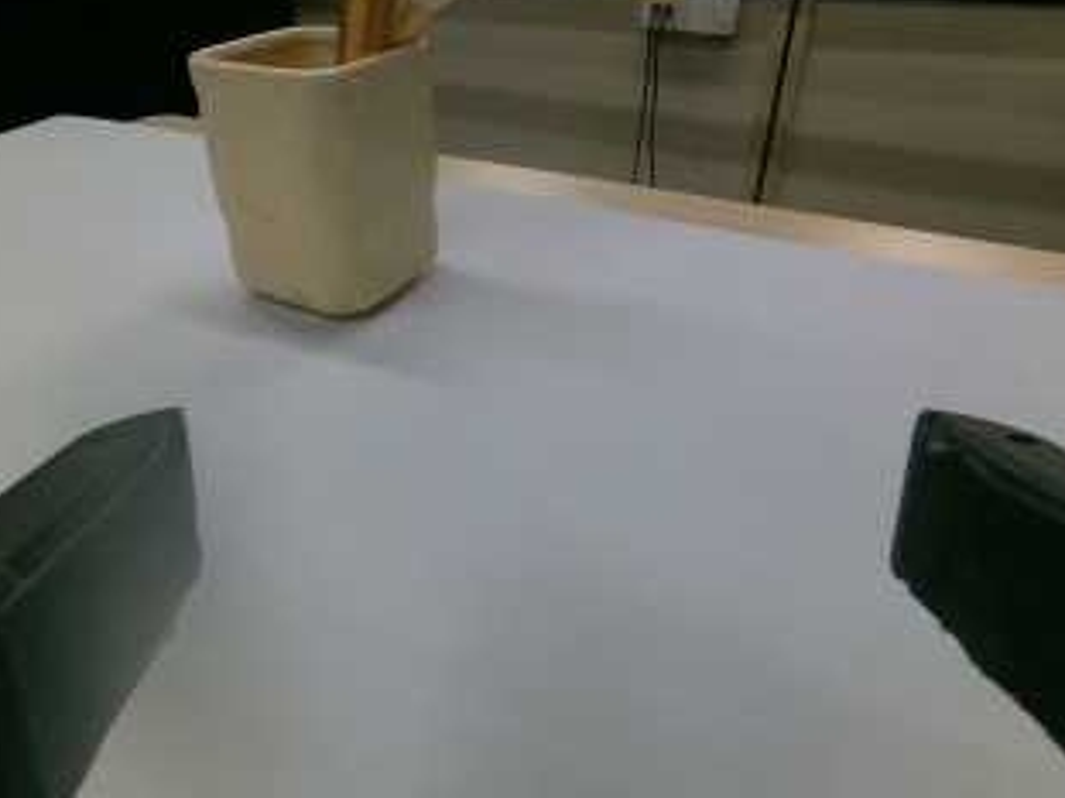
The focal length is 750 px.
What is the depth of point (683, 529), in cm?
22.9
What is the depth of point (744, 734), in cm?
17.5
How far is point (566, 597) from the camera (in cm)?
20.9
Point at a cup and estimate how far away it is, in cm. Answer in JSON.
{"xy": [323, 166], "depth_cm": 29.0}
